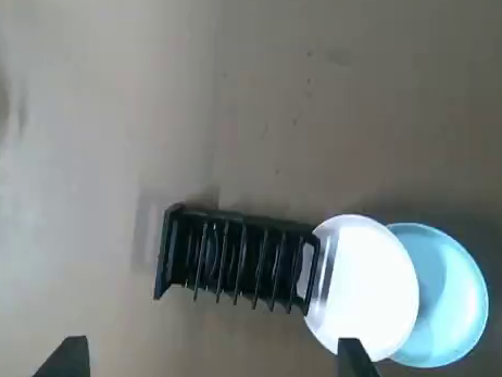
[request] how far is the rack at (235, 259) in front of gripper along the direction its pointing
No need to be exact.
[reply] 43 cm ahead.
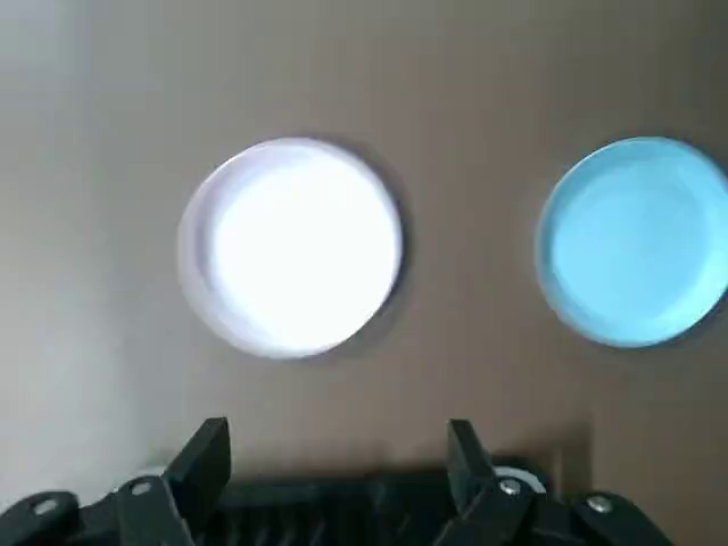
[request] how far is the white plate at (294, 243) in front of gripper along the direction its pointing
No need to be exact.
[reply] 25 cm ahead.
